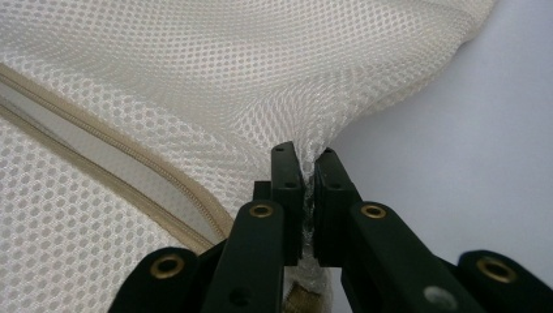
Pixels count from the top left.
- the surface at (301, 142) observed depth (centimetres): 10
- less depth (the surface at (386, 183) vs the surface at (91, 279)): surface at (91, 279)
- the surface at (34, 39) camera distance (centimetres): 17
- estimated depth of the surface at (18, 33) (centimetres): 17
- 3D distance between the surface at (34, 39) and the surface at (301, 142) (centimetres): 18
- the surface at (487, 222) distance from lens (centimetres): 14
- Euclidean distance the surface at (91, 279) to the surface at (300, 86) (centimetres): 12
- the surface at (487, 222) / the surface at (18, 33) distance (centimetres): 28
